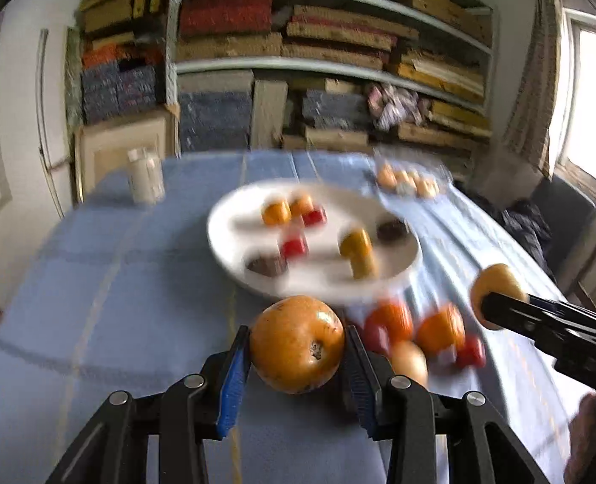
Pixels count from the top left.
Need the camera-distance difference: the point at (272, 205) minus the point at (283, 400).
Options: 6.1in | 3.1in
Answer: 6.1in
Depth estimate for the point at (317, 460), please.
Options: 3.1in | 1.9in | 5.0in | 1.1in
Answer: 5.0in
What depth would a depth sensor at the camera report for the point at (239, 67)?
Options: 42.6in | 63.1in | 93.6in
Answer: 42.6in
I want to know how far the point at (272, 205) is from the point at (330, 433).
Options: 10.0in | 19.0in
Answer: 10.0in
I'd like the distance from the camera to the point at (510, 280).
Options: 4.7in | 8.4in
Answer: 4.7in
What distance is there between the point at (317, 460) and the point at (283, 400)?
Options: 3.0in | 2.1in
Answer: 2.1in
The point at (330, 433) — depth?
Options: 5.7in | 2.6in | 12.3in
Answer: 5.7in
